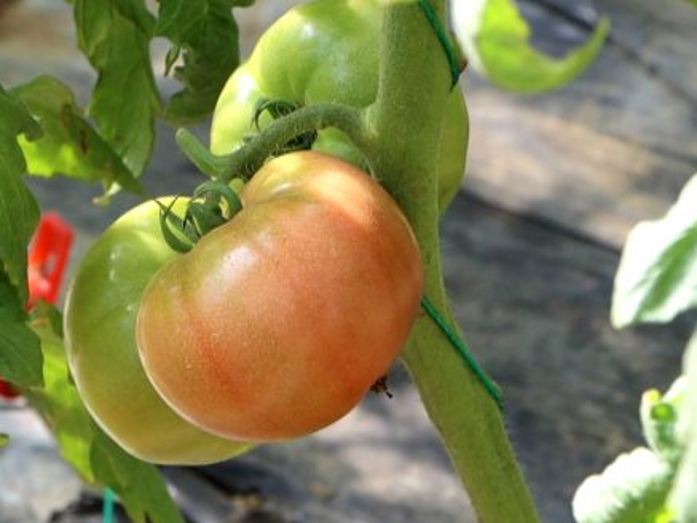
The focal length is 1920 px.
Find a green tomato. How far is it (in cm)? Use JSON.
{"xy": [115, 346], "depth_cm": 51.2}
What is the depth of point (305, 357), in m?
0.455
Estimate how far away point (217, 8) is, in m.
0.585
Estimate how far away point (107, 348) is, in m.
0.513
